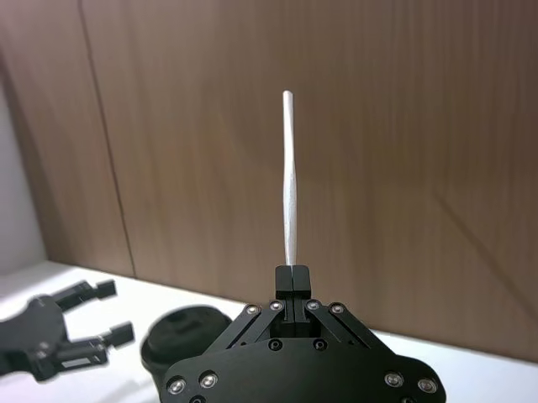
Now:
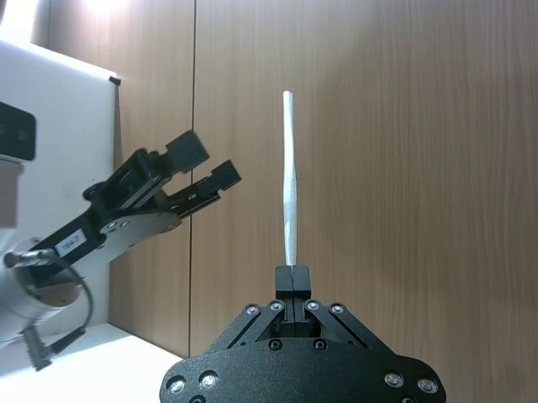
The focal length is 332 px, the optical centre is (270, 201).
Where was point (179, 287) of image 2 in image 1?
[110, 214]
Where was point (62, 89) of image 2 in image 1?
out of view
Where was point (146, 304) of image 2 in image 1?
[82, 236]
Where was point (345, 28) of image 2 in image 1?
out of view
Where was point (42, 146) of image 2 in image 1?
out of view
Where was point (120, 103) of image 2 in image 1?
out of view
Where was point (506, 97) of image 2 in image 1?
out of view
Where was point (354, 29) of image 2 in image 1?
out of view
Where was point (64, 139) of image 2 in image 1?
out of view
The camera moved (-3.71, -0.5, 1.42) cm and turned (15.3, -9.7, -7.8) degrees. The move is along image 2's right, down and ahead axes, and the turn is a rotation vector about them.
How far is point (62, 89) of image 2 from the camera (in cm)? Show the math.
Same point in image 1: out of view, so can't triangulate
Depth ≈ 78.8 cm
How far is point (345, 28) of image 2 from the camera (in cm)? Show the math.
Same point in image 1: out of view, so can't triangulate
Depth ≈ 45.5 cm
